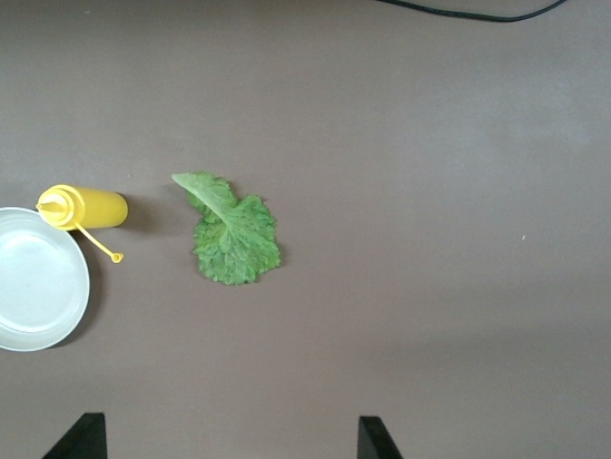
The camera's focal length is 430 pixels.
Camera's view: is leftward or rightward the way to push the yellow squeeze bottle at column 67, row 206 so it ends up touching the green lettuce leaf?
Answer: Rightward.
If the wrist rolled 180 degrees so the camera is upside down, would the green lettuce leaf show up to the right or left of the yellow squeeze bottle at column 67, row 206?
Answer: Left.
